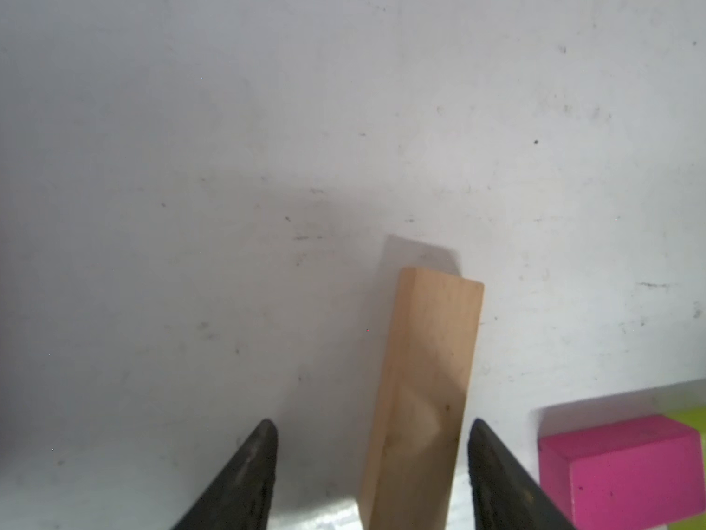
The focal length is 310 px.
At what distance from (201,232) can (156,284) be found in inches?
0.73

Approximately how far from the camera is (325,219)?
0.10 metres

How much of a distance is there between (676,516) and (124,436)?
18.6 cm

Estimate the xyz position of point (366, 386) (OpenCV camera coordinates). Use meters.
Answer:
(0.005, 0.038, 0.105)

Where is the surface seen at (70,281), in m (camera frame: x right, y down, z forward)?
(-0.078, 0.004, 0.091)

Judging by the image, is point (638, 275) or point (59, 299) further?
point (638, 275)

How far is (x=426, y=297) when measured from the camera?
0.09 meters

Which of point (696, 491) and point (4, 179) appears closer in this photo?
point (4, 179)

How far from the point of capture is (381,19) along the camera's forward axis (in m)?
0.11

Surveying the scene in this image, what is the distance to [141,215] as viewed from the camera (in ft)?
0.31

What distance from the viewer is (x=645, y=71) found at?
4.98 inches

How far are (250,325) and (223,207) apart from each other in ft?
0.11

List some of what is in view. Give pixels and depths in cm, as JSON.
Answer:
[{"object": "tan block", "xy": [424, 394], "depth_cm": 9.0}]

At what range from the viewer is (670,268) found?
12.6cm

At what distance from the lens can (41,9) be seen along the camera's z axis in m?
0.09

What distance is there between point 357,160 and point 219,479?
0.09 metres

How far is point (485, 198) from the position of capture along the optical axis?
112 mm
